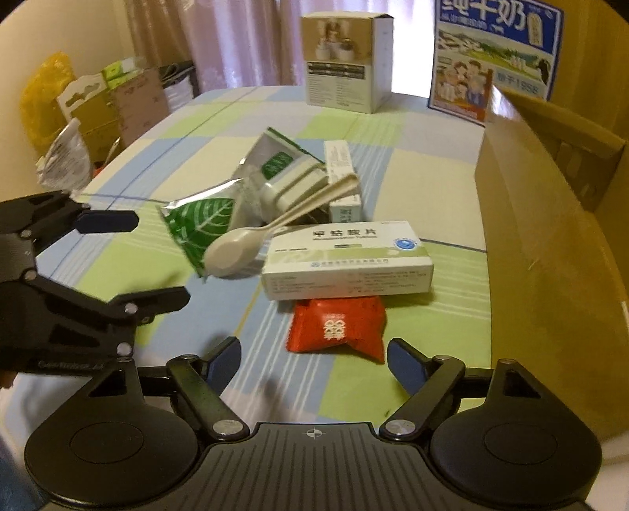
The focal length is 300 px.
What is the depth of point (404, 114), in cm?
44.8
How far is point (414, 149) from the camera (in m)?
0.37
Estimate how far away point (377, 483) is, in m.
0.04
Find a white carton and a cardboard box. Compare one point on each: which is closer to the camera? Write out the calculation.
White carton: at (361, 258), depth ≈ 20.4 cm
Cardboard box: at (348, 48), depth ≈ 37.2 cm
Comparison: 20.4 < 37.2
Answer: white carton
